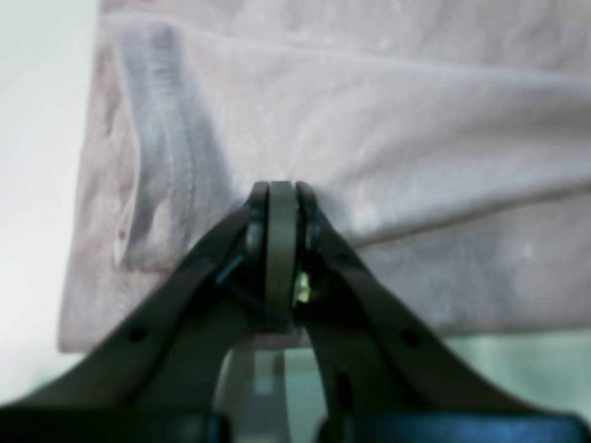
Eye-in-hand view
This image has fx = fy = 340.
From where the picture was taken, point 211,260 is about 8.5cm away.
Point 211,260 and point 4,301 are 9.8cm apart.
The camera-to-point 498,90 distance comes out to 16.1cm.
